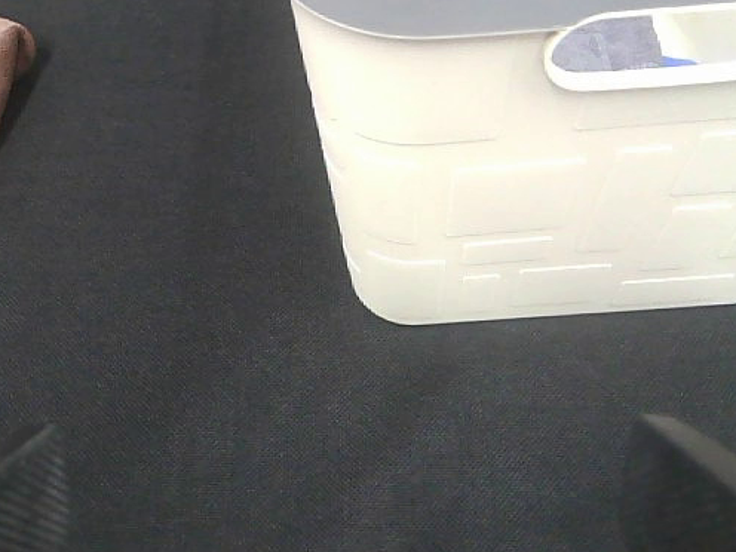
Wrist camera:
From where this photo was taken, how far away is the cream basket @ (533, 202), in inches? 10.8 in from the camera.
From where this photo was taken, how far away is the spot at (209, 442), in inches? 13.1 in from the camera.
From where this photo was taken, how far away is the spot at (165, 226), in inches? 15.9 in from the camera.
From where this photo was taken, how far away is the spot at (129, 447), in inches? 13.1 in from the camera.
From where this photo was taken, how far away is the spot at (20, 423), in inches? 13.4 in from the camera.
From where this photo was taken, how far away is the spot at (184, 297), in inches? 14.8 in from the camera.
